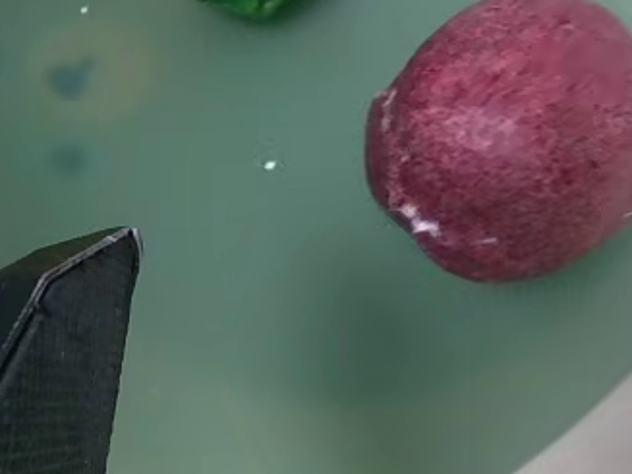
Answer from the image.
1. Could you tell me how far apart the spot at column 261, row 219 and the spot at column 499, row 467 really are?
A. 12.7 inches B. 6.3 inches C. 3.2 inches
C. 3.2 inches
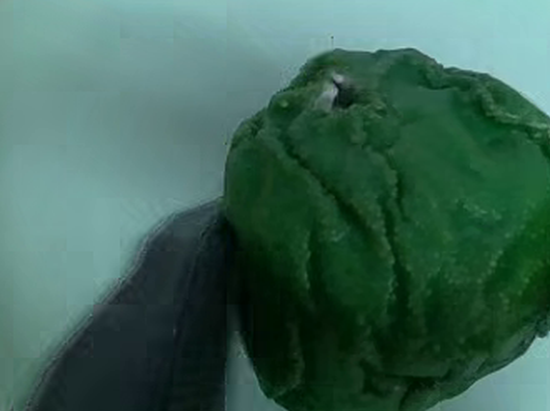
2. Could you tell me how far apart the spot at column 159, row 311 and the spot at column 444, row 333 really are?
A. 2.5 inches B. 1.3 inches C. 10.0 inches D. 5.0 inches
B. 1.3 inches
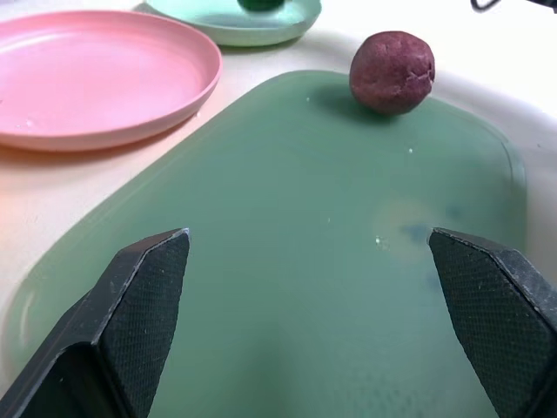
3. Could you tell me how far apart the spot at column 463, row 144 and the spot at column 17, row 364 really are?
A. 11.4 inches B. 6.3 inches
A. 11.4 inches
